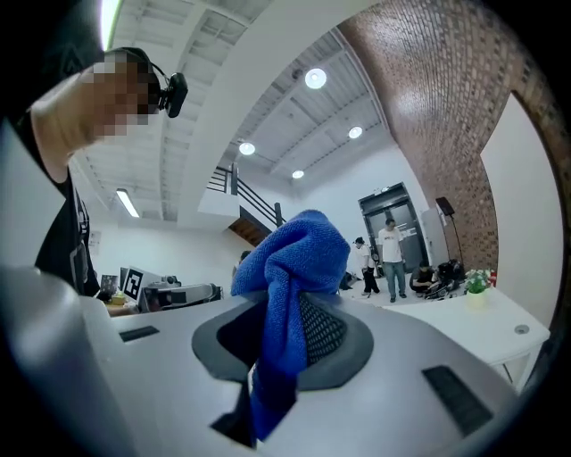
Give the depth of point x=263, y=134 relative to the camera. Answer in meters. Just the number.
4.832

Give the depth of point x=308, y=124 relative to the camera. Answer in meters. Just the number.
4.620

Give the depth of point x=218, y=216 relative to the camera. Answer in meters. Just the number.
3.284

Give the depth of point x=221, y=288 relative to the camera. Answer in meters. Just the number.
3.620

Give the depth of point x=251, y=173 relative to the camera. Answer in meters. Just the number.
5.994

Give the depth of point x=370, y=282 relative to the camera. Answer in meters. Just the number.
3.125

